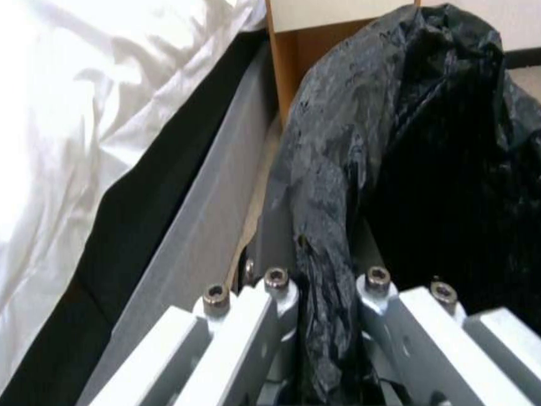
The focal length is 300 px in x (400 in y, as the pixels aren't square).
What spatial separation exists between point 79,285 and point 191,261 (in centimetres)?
20.4

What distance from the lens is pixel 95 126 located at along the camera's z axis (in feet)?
1.123

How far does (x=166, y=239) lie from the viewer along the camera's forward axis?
1.818ft

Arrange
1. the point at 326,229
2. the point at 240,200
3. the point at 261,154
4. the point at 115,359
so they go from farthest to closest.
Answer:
the point at 261,154 > the point at 240,200 > the point at 115,359 > the point at 326,229

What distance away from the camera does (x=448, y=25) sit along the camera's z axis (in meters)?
0.151

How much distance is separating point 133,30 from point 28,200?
0.215 metres

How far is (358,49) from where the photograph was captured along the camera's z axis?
0.455 feet

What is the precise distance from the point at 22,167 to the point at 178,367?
0.868ft

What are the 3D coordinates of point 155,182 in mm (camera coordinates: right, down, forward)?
(-201, -27, 535)

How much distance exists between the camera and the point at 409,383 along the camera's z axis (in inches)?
3.15

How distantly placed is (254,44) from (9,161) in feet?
2.880

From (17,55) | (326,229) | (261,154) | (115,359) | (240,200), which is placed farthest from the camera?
(261,154)

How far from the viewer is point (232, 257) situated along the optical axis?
2.445ft

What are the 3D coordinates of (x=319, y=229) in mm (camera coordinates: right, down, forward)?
(16, 7, 102)

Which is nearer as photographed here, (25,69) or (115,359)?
(25,69)

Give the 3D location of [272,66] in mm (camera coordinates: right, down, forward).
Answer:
(6, -367, 1093)

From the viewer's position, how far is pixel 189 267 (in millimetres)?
567

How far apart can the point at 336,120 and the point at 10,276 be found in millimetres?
277

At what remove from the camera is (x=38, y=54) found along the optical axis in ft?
0.938

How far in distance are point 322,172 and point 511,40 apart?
1274 mm

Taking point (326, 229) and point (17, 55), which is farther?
point (17, 55)

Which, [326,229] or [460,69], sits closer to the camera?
[326,229]

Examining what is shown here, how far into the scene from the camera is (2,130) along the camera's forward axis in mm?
248
